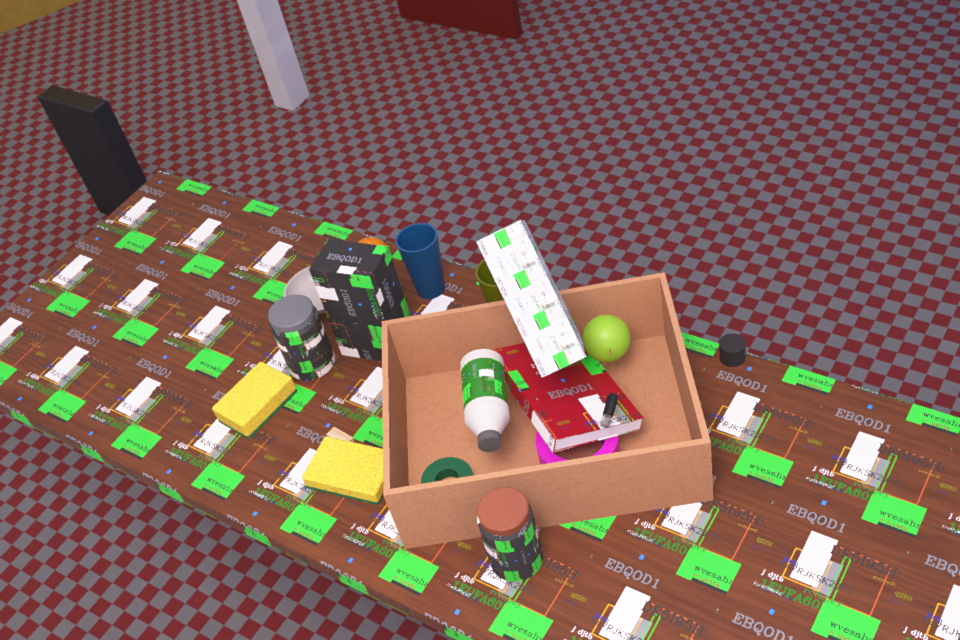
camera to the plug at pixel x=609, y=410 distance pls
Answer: 1.43 m
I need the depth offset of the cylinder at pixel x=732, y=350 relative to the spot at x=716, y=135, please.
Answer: -1.55 m
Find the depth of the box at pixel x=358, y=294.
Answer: 1.59 m
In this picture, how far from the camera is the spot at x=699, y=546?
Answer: 1.38 m
